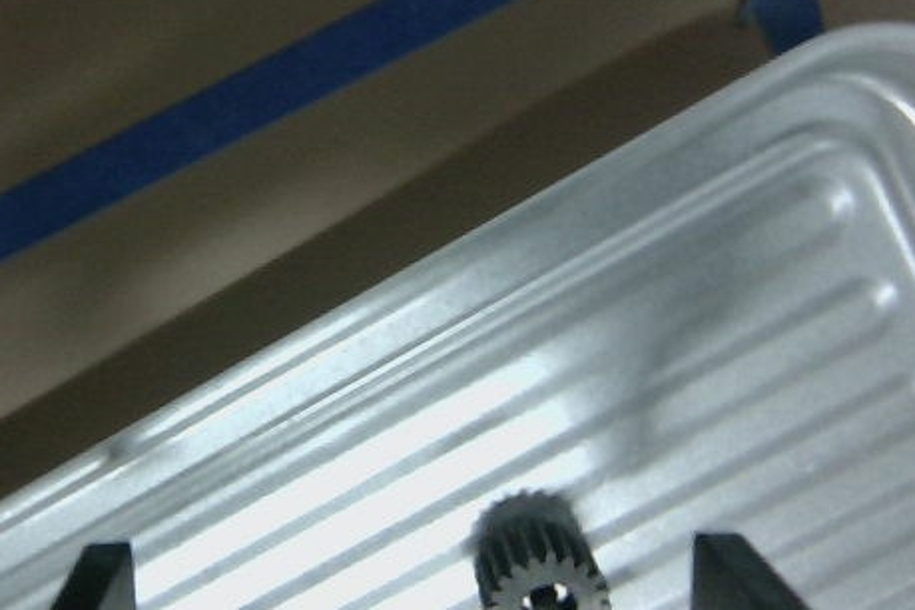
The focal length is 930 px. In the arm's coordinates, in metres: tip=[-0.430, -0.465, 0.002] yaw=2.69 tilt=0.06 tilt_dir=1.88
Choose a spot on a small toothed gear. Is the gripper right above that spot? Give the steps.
Small toothed gear: at (541, 585)
Going straight down, the gripper lands at: (402, 540)
Offset right in the picture ≈ 0.023 m
Offset up in the picture ≈ -0.004 m
Picture right, in the arm's axes = (cos(yaw), sin(yaw)) = (cos(2.69), sin(2.69)) = (-0.900, 0.436)
Picture up, in the arm's axes = (-sin(yaw), cos(yaw)) = (-0.436, -0.900)
Move = offset right × picture right + offset up × picture up = 0.023 × (-0.900, 0.436) + (-0.004) × (-0.436, -0.900) = (-0.019, 0.014) m
Goal = tip + move = (-0.430, -0.465) + (-0.019, 0.014) = (-0.449, -0.451) m
Length of the move = √((-0.019)² + 0.014²) = 0.024 m
Lined up (within 0.02 m)? 0.024 ≥ 0.02, so no
